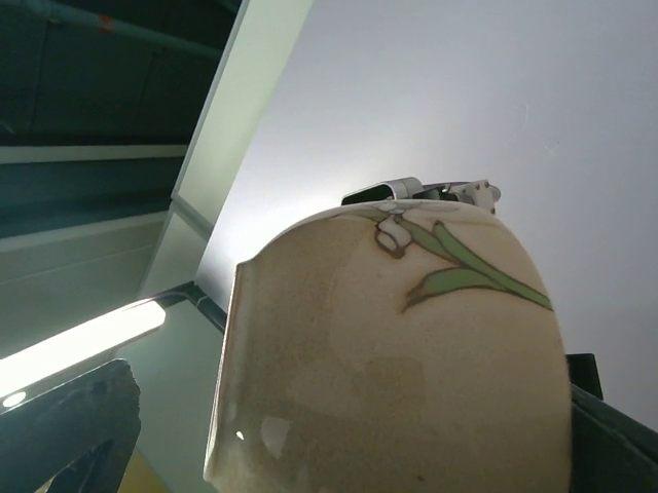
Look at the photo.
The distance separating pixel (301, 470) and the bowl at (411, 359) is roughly 3 centimeters.
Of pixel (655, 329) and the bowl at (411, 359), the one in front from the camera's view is the bowl at (411, 359).
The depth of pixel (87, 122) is 243 centimeters.
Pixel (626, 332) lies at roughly 58 centimeters from the camera.
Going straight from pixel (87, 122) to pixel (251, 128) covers 194 centimeters.
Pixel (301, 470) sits 7 centimeters from the camera.
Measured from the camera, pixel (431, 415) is 7 centimeters away.
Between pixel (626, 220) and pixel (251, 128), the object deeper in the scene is pixel (251, 128).
